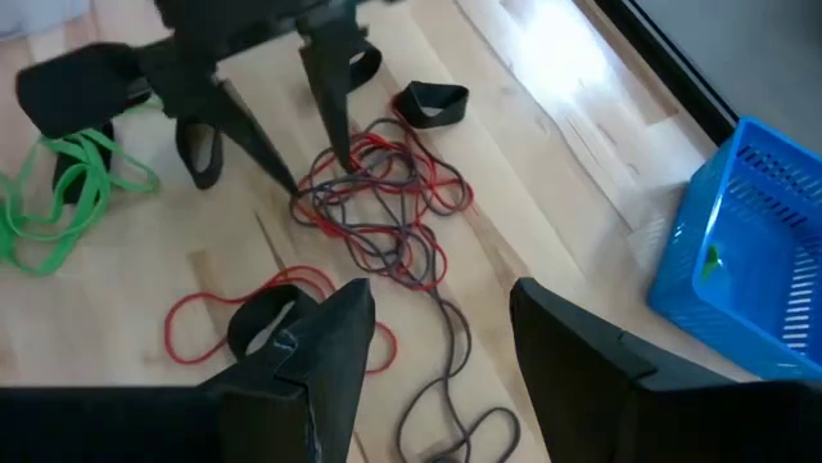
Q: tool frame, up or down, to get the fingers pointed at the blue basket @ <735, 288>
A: down
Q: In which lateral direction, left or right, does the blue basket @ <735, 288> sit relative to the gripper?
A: right
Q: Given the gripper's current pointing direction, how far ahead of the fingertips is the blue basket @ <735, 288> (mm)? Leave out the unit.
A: 160
